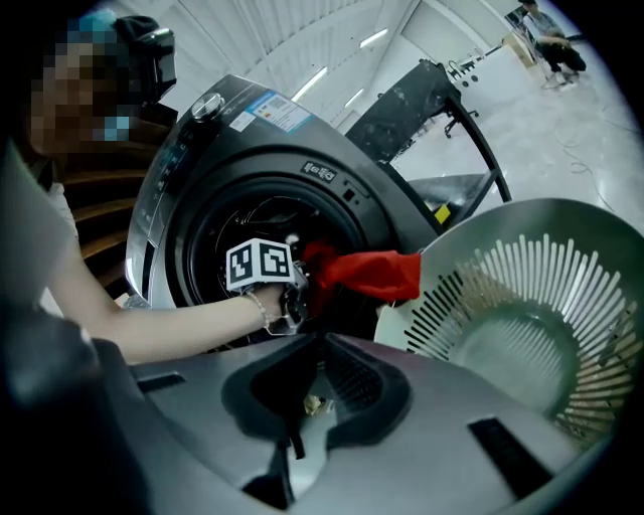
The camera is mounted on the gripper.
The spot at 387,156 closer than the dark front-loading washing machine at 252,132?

No

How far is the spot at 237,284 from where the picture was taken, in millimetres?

199 millimetres

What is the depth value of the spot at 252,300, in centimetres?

21 centimetres

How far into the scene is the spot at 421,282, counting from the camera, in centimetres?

24 centimetres

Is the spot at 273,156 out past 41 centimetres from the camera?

No

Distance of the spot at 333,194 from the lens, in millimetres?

253 millimetres

